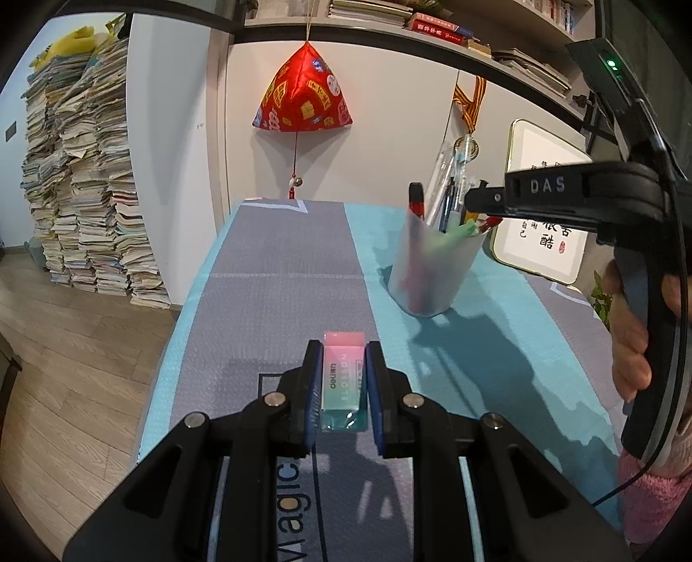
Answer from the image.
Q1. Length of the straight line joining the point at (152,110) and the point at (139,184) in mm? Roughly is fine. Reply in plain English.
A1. It's about 198 millimetres.

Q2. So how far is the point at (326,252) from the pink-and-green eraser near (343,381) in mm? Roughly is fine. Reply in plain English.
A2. Close to 222 millimetres.

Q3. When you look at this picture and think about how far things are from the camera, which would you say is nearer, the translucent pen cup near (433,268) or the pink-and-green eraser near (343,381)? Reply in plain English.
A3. I'd say the pink-and-green eraser.

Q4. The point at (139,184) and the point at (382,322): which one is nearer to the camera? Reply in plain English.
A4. Pretty sure it's the point at (382,322).

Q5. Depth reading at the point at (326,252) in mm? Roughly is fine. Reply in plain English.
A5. I'd say 314 millimetres.

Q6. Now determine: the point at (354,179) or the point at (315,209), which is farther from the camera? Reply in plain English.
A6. The point at (354,179), I'd say.

